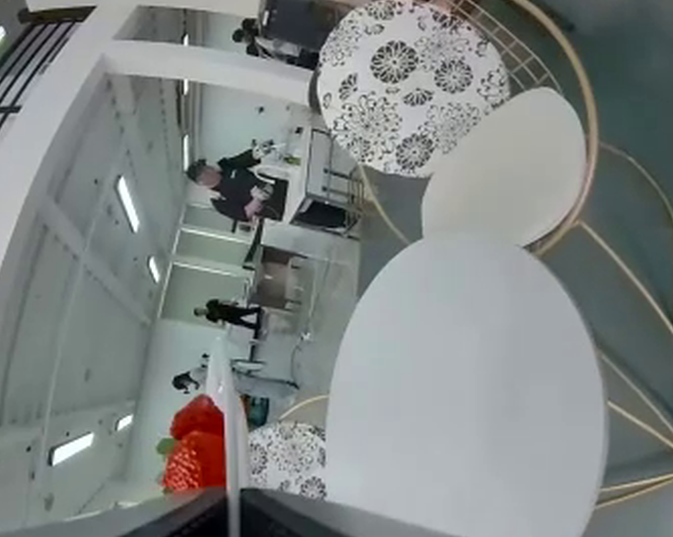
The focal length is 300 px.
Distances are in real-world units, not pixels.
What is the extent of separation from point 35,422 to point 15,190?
6.670ft

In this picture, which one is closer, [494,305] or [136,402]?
[494,305]

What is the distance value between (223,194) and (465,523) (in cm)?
267.8

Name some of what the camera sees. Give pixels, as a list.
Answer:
- plate (235, 465)

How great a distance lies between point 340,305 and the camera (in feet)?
9.603

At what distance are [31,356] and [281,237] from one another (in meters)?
3.383

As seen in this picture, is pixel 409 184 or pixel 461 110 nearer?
pixel 461 110

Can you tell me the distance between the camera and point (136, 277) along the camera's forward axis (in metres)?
3.672

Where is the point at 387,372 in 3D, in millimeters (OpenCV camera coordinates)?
(82, 156, 466)

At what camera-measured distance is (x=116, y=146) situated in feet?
9.749

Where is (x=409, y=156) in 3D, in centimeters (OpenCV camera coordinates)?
(17.9, -26.8, 76.5)

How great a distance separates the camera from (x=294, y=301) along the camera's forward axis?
13.176ft

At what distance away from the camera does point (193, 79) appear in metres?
2.371

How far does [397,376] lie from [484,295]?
0.180 metres

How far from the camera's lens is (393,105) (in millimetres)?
697

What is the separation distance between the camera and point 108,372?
3.042 meters

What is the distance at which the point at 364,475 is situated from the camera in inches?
17.06
